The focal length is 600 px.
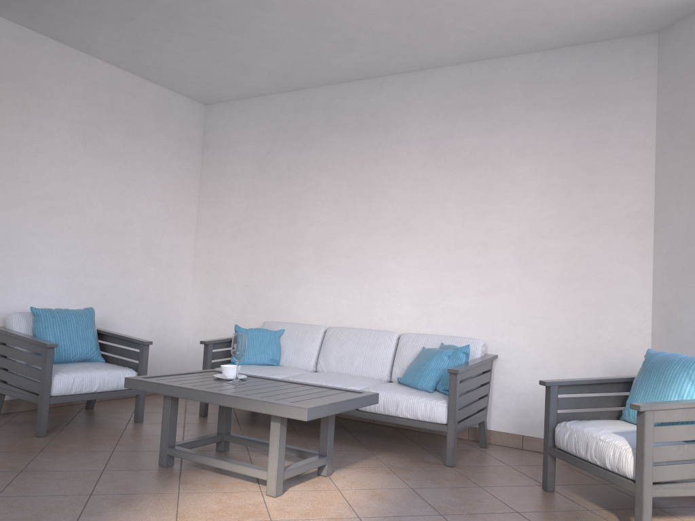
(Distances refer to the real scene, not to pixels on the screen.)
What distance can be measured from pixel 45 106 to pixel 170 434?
2901 mm

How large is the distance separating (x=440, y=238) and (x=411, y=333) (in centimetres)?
78

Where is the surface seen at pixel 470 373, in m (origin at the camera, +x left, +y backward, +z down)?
(-0.80, -3.93, 0.74)

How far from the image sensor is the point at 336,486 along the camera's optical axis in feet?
10.4

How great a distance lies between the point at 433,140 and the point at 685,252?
6.60 ft

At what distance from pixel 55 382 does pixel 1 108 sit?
2.06 meters

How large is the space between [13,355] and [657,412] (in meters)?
3.93

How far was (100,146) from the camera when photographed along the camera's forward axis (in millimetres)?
5121

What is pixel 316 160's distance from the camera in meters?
5.40

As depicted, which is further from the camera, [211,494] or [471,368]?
[471,368]

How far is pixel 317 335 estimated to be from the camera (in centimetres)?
498

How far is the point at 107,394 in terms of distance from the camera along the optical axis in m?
4.21

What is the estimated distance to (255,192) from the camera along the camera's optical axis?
5.74 metres

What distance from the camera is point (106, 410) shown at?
15.7ft

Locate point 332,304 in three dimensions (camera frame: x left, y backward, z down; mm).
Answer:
(132, -5184, 377)

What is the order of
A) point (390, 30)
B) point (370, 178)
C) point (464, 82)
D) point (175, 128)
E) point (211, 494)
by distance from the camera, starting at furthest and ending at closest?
point (175, 128), point (370, 178), point (464, 82), point (390, 30), point (211, 494)

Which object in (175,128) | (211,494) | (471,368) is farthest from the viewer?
(175,128)

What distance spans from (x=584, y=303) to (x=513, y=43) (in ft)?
6.31

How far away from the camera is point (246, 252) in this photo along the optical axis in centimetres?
573

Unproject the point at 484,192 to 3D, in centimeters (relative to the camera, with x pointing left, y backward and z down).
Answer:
(-104, -457, -52)

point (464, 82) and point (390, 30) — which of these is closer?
point (390, 30)

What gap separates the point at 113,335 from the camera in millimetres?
4658

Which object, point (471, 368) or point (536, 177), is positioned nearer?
point (471, 368)
